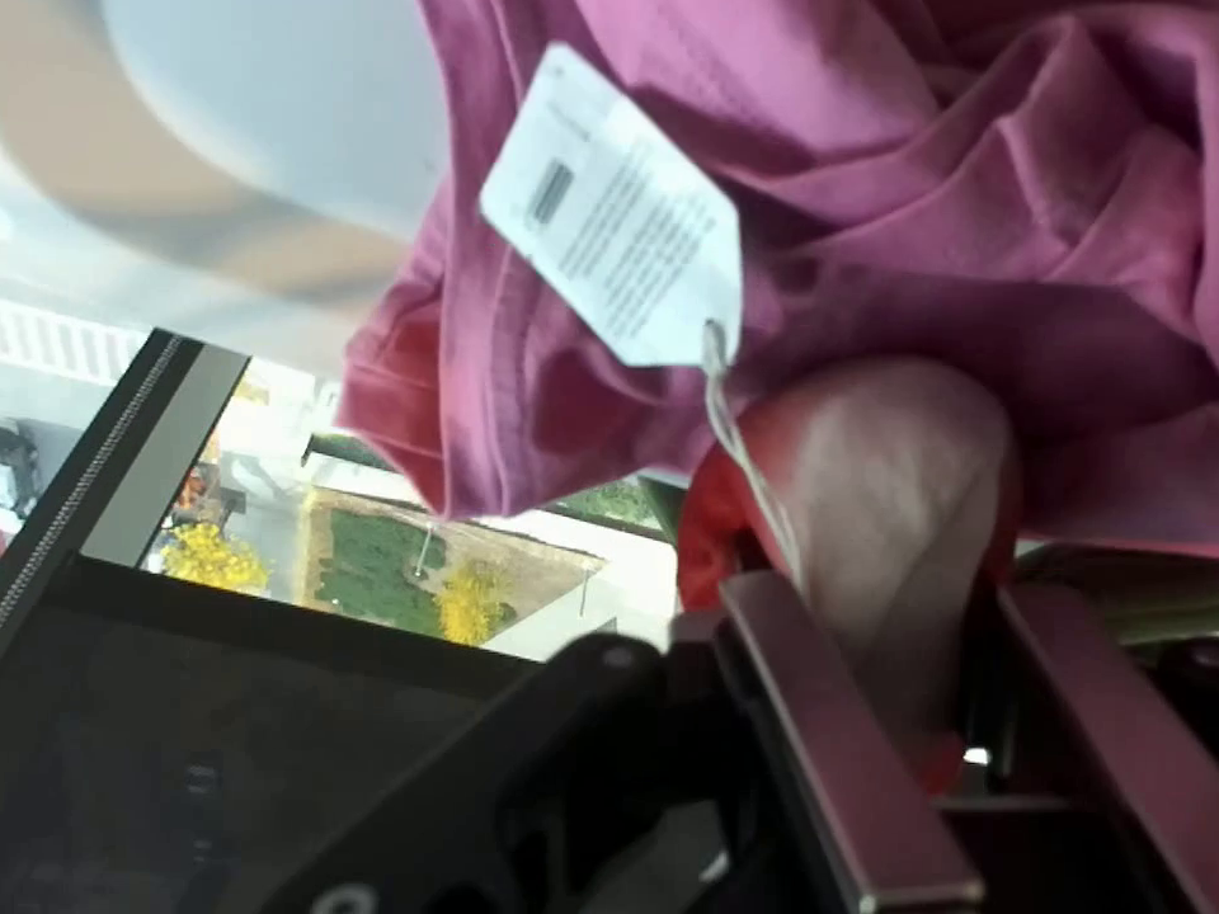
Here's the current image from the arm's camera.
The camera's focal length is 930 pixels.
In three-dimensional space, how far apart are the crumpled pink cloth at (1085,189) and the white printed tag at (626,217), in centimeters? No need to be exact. 7 cm
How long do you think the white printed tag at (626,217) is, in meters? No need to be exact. 0.05 m
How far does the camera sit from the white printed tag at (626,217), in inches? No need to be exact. 6 in
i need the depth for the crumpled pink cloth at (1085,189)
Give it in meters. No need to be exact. 0.13 m
